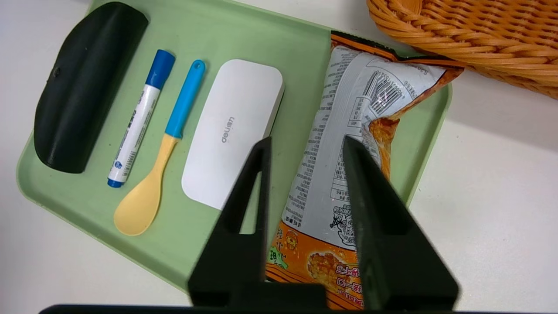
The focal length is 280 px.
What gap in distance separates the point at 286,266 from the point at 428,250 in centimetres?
14.1

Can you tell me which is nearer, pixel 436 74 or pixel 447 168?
pixel 436 74

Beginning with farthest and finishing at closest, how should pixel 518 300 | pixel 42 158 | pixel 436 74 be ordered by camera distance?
pixel 42 158 > pixel 518 300 > pixel 436 74

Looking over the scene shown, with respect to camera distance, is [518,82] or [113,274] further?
[113,274]

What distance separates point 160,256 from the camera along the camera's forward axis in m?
0.267

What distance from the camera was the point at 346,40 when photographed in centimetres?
21.6

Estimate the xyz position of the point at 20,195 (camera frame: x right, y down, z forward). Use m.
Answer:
(-0.289, 0.038, 0.311)

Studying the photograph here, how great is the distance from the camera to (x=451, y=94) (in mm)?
236

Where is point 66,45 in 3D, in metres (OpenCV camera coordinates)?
(-0.221, -0.119, 0.289)

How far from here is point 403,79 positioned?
191 mm

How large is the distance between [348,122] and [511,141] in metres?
0.145

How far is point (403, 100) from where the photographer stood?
0.193 metres

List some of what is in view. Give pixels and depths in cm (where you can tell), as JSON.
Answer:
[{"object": "snack bag", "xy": [341, 175]}, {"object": "white case", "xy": [230, 134], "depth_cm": 23.8}]

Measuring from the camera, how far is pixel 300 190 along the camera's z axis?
204mm

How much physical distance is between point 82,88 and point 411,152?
31.5 cm

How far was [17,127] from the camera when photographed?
0.327 metres

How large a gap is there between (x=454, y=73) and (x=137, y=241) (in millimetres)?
302

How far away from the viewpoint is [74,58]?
282 millimetres
